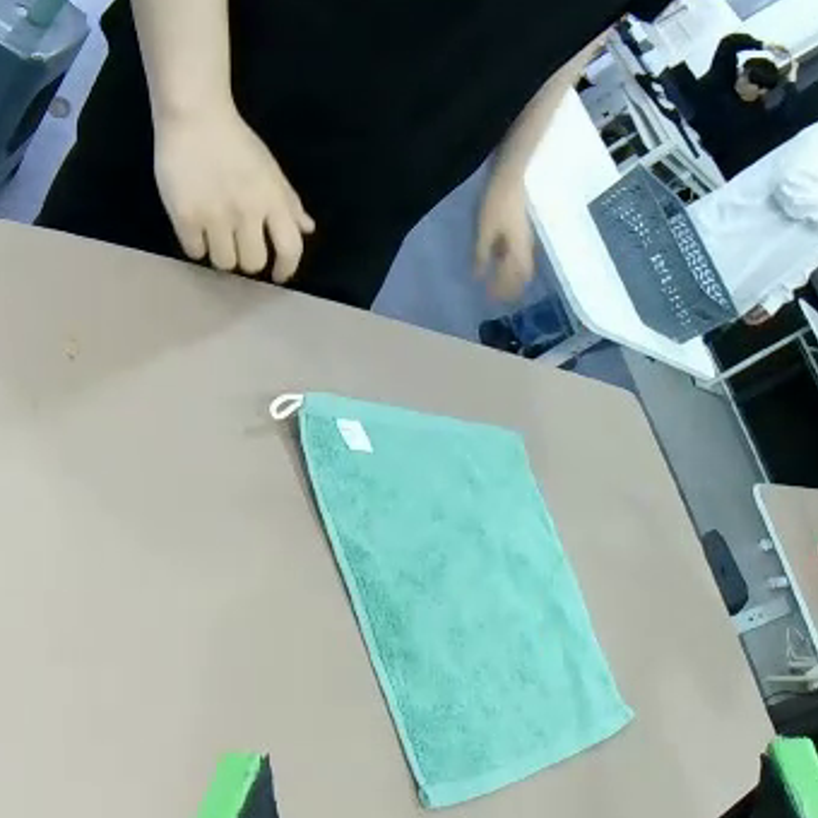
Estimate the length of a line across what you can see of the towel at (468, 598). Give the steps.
Actual span ≈ 34.6 cm
Endpoints: (400, 407), (532, 774)
Span in pixels = √((532 − 400)² + (774 − 407)²) = 390 px
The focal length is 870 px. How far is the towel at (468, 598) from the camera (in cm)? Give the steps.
Distance from the camera = focal length × actual span ÷ span in pixels = 870 × 34.6 ÷ 390 = 77.2 cm
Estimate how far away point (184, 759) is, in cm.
46.3
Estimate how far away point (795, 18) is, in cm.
400.6
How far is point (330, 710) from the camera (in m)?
0.57
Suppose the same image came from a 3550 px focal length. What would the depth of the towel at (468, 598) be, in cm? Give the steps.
Distance from the camera = focal length × actual span ÷ span in pixels = 3550 × 34.6 ÷ 390 = 314.9 cm
